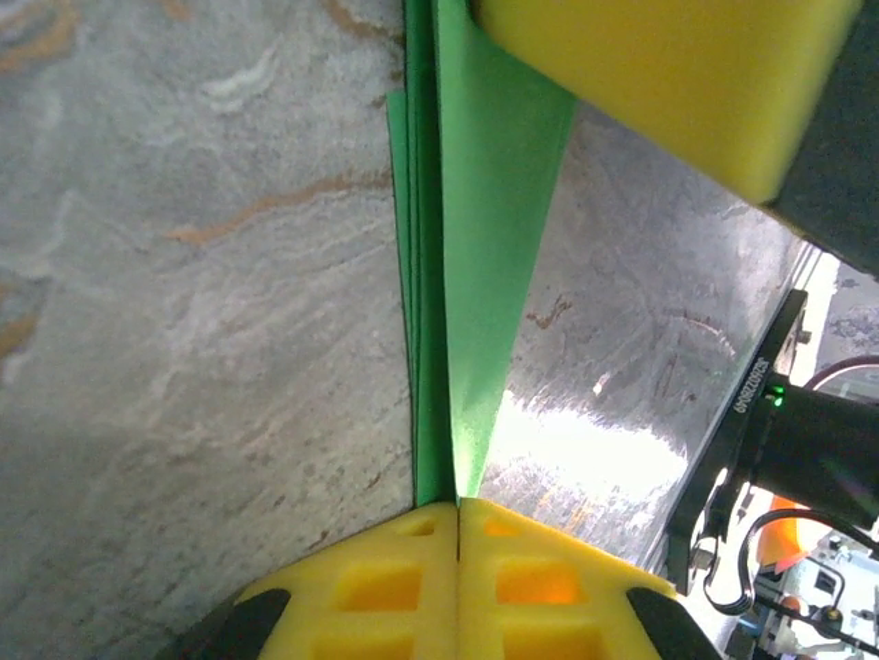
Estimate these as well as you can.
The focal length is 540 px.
Q1. In the wrist image, what vertical offset does the sheet at pixel 488,206 have from the end effector's pointing axis?
A1. Looks like 5.4 cm up.

Q2. What lateral offset separates the sheet at pixel 488,206 from the gripper's fingertips?
A2. Something like 0.5 cm to the right.

Q3. Along the approach direction, how far is the sheet at pixel 488,206 past the fingertips?
A3. Roughly 1.2 cm ahead of the tips.

